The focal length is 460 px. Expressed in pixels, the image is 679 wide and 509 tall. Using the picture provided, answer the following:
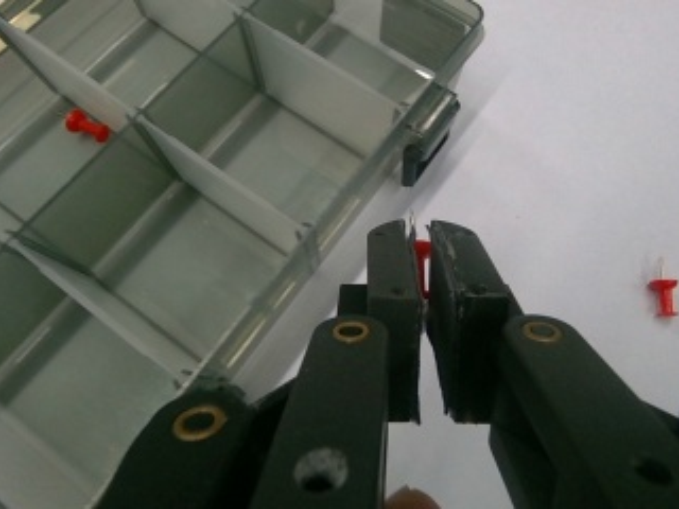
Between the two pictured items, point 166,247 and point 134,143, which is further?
point 166,247

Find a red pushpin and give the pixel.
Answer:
(421, 255)

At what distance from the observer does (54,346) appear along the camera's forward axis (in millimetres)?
162

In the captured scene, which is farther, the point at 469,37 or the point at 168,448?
the point at 469,37

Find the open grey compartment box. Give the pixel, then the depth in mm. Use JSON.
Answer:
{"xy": [242, 350], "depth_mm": 134}

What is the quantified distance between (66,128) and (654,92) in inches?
9.60

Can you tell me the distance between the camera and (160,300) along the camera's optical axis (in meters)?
0.166

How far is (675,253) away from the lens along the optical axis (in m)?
0.169

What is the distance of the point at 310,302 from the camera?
0.542ft

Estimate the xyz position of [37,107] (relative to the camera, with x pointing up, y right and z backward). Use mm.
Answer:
(58, -118, -188)

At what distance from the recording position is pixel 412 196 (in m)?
0.177

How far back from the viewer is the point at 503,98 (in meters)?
0.190

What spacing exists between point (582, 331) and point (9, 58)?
247 millimetres

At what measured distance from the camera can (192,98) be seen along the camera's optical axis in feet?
0.510

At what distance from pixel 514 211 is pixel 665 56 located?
4.28 inches

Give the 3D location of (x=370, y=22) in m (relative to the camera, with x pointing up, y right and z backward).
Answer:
(0.096, 0.013, -0.189)

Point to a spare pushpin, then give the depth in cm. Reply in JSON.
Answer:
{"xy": [660, 293], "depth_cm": 16.1}

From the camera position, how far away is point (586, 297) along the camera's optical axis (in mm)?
165

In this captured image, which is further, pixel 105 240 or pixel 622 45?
pixel 622 45

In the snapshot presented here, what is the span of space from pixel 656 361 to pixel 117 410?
0.187 m
